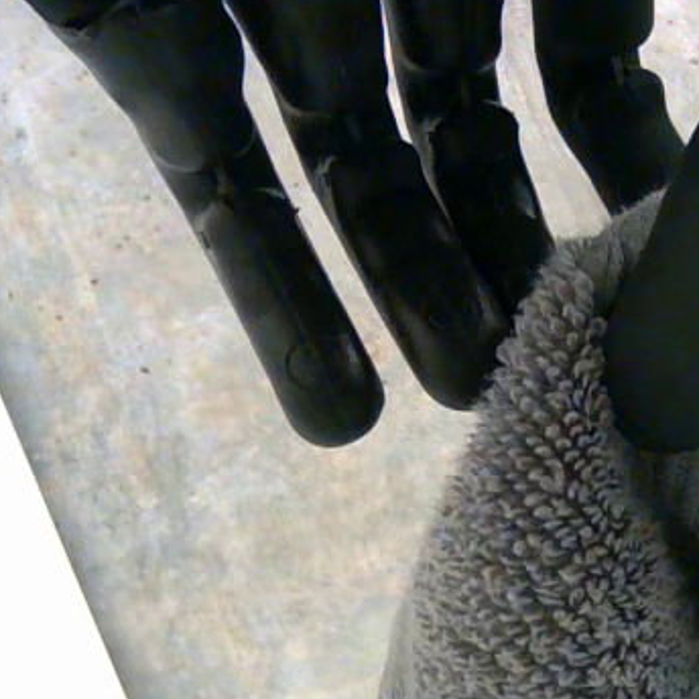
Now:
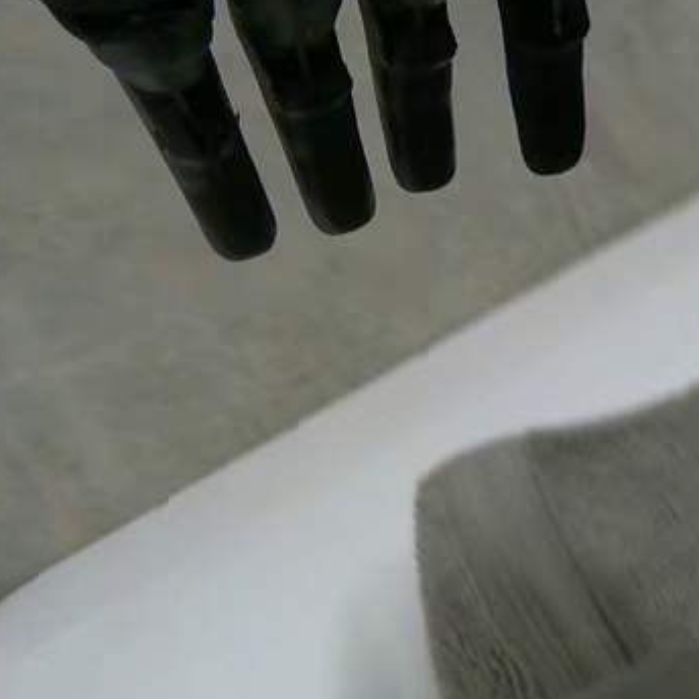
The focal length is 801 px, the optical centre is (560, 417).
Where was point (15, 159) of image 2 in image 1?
[321, 543]
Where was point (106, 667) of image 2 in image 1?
out of view
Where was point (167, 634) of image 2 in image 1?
out of view
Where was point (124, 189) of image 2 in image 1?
[389, 566]
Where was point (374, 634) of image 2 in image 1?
out of view
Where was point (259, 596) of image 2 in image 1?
out of view
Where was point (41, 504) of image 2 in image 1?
out of view
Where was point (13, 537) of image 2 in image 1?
out of view
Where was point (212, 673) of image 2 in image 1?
out of view
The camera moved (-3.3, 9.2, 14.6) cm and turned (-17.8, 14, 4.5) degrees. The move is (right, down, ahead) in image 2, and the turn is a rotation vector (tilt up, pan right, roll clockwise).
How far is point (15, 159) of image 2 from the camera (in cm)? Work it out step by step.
In image 1: (321, 543)
Lens distortion: too large to triangulate
Depth: about 53.1 cm
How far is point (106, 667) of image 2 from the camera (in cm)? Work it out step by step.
In image 1: out of view, so can't triangulate
Depth: about 41.8 cm
